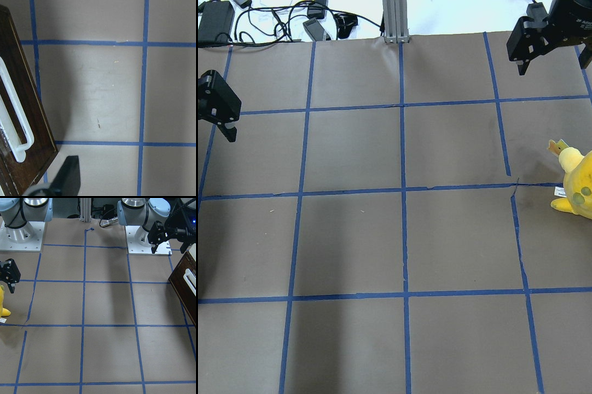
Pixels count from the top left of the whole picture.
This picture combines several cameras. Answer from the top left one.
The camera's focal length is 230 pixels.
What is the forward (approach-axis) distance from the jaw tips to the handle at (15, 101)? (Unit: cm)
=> 19.5
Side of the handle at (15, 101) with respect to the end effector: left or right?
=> left
